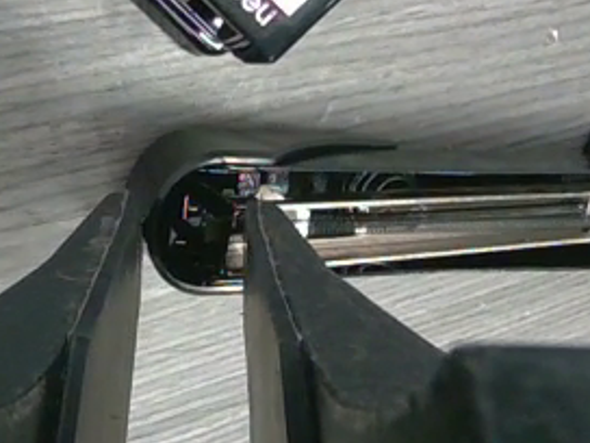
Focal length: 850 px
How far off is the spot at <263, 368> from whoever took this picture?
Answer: 10.4 centimetres
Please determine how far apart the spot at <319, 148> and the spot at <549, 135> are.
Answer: 8.2 centimetres
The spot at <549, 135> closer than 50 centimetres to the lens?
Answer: Yes
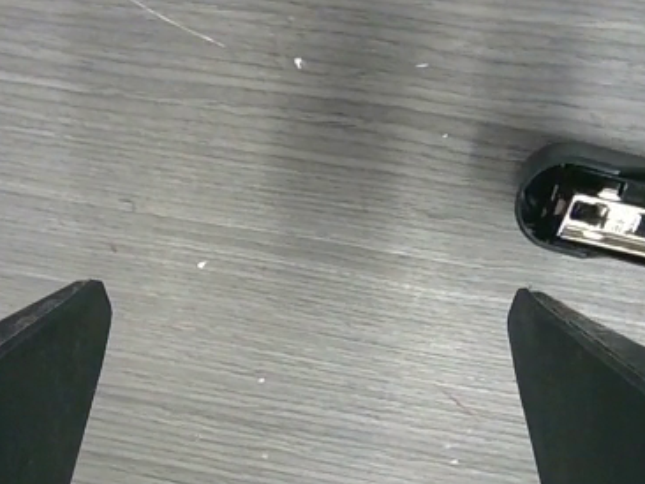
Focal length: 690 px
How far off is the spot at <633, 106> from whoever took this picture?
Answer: 19.9 centimetres
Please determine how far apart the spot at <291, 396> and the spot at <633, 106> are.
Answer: 14.3 centimetres
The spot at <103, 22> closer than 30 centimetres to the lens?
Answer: Yes
